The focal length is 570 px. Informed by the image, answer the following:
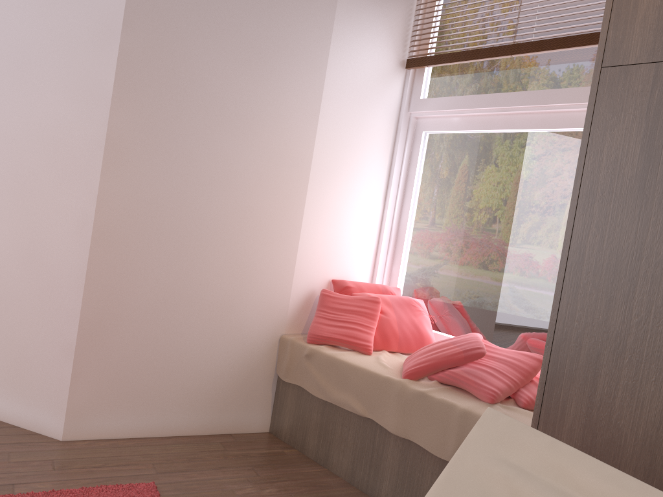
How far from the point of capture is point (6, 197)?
2.66 m

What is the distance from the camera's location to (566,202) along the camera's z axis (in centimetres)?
272

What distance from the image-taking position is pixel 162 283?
2684mm

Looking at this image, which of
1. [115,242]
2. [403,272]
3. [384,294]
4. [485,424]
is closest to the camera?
[485,424]

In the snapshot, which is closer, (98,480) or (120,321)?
(98,480)

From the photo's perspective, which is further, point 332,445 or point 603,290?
point 332,445

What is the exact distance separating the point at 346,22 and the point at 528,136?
1116 mm

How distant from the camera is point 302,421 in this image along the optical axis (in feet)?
9.37

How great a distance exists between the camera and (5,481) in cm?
213

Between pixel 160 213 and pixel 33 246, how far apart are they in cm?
59

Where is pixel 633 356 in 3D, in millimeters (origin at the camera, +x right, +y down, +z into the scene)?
(930, 332, 1768)

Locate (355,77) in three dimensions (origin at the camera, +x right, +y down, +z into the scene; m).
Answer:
(0.13, -0.92, 3.11)

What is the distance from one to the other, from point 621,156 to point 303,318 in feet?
5.85

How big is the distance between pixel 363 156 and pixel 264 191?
667 millimetres

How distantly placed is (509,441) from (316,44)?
2.26 meters

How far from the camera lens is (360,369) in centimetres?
258

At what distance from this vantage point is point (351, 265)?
3284 mm

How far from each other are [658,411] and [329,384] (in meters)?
1.41

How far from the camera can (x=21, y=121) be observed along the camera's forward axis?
2638mm

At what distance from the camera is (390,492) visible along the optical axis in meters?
2.41

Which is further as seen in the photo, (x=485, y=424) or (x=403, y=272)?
(x=403, y=272)

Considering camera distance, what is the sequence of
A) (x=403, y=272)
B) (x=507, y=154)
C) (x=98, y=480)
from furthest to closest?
(x=403, y=272), (x=507, y=154), (x=98, y=480)

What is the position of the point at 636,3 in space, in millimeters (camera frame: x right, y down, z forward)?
(988, -793, 1859)
